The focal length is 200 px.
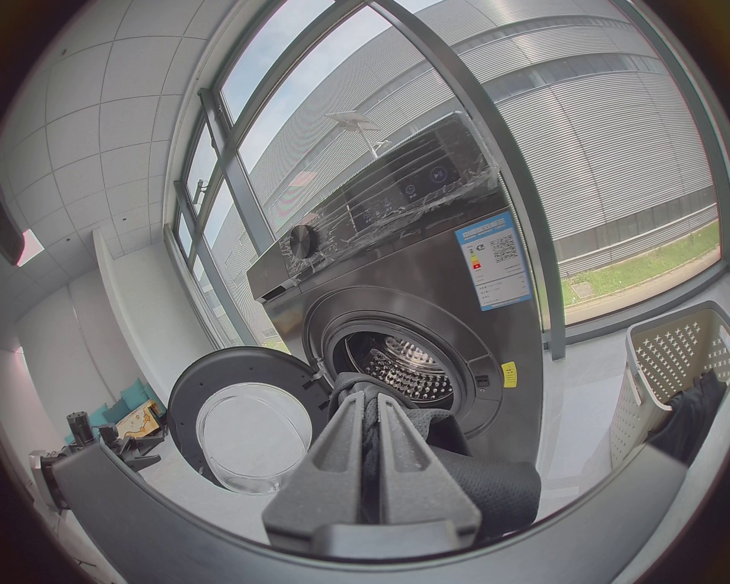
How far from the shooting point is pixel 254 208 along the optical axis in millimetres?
1313

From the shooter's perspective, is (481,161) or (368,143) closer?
(481,161)

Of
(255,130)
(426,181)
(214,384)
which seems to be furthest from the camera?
(255,130)

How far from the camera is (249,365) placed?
0.41m

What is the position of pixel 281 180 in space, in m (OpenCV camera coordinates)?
(-0.566, -0.746, 1.156)

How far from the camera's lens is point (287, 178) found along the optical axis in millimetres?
1124

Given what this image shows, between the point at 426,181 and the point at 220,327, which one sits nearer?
the point at 426,181

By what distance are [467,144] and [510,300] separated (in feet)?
0.62

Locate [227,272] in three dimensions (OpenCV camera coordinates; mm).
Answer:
(-1635, -220, 2047)

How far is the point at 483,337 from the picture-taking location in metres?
0.25

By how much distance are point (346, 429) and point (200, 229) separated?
3.06 m

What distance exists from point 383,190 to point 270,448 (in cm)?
57.8

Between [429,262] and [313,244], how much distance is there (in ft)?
0.63

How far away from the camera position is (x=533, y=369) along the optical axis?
0.23m

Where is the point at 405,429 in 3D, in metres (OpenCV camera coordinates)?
(0.015, 0.053, 0.066)

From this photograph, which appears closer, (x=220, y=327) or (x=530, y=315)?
(x=530, y=315)

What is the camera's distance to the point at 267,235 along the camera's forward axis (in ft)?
4.45

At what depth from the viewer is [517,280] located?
0.20 meters

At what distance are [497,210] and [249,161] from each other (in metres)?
1.77

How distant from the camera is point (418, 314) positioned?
0.959ft

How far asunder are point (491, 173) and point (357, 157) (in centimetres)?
89.2

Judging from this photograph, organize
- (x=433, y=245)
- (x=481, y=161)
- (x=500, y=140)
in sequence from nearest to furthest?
(x=481, y=161) → (x=433, y=245) → (x=500, y=140)

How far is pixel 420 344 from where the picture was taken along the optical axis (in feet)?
1.01
